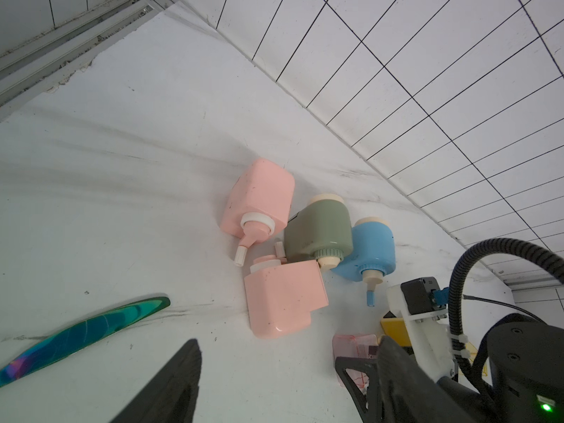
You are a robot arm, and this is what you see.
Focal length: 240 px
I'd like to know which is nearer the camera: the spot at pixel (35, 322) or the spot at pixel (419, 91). spot at pixel (35, 322)
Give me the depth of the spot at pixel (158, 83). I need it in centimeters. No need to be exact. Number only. 30
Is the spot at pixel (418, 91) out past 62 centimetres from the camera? No
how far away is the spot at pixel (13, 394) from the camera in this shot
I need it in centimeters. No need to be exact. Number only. 15
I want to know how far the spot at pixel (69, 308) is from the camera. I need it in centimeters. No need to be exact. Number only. 18
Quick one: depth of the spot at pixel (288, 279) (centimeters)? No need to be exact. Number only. 25
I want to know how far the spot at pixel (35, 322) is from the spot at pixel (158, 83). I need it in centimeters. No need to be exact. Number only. 26
